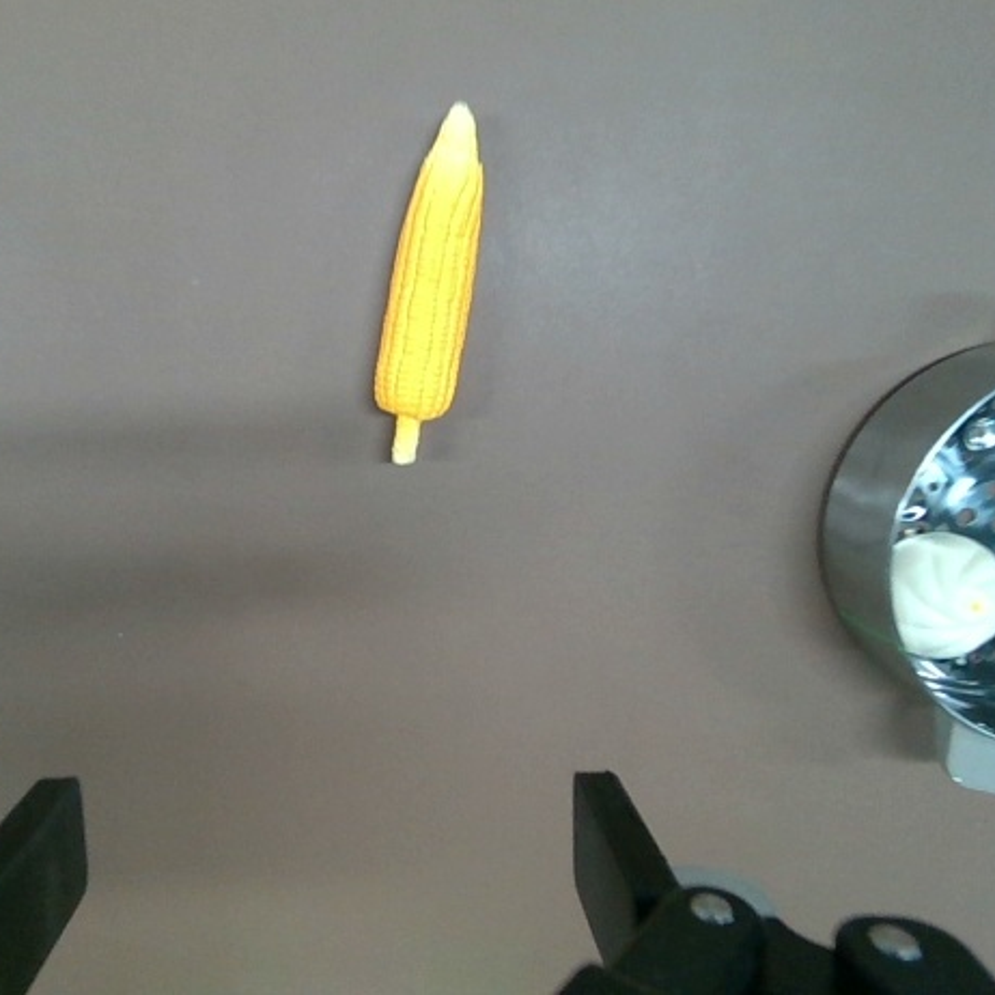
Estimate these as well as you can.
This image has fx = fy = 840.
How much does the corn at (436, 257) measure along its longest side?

About 21.4 cm

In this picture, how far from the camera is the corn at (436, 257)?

About 47.8 cm

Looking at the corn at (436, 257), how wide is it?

About 4.5 cm

